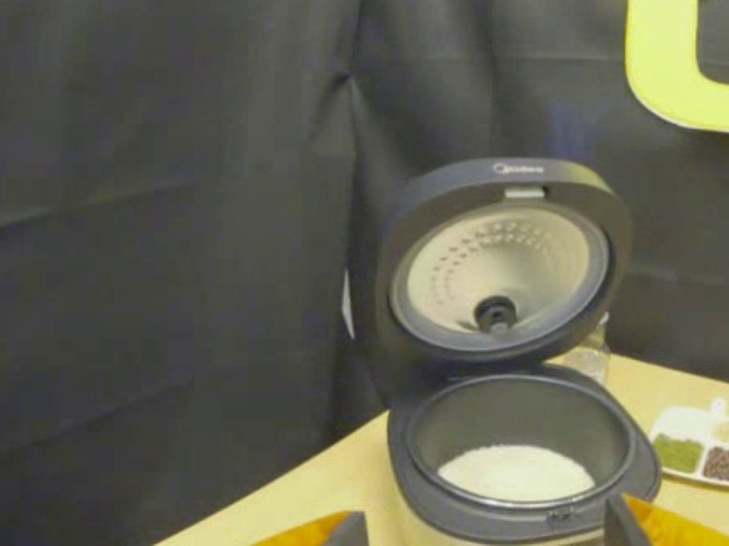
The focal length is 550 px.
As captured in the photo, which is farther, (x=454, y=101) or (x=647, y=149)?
(x=454, y=101)

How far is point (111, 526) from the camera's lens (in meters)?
0.909

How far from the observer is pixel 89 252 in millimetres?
835

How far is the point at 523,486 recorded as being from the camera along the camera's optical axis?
20.29 inches

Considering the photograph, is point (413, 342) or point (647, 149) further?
point (647, 149)

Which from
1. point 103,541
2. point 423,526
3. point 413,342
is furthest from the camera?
point 103,541

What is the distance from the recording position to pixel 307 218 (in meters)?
1.098

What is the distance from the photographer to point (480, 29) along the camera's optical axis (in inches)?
36.74

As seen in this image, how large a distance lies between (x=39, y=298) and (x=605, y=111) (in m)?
1.038

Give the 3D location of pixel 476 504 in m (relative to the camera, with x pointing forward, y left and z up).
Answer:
(0.398, -0.082, -0.219)

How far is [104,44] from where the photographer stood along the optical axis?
75.5 cm

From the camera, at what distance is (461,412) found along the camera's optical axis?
570 millimetres

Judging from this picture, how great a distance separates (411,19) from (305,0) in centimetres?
22.4

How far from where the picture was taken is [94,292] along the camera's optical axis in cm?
85.3

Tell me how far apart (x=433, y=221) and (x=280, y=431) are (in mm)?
876

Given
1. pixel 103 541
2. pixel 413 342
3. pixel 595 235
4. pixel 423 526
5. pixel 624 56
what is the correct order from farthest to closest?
1. pixel 103 541
2. pixel 624 56
3. pixel 413 342
4. pixel 595 235
5. pixel 423 526

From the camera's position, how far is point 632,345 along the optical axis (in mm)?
889

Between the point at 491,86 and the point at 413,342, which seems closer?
the point at 413,342

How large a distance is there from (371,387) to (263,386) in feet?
1.110

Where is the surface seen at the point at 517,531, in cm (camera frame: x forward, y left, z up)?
(36.6, -10.8, -23.5)

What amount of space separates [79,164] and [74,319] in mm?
288

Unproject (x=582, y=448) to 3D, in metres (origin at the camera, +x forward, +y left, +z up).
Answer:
(0.532, -0.233, -0.226)

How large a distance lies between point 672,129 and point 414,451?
0.707 meters
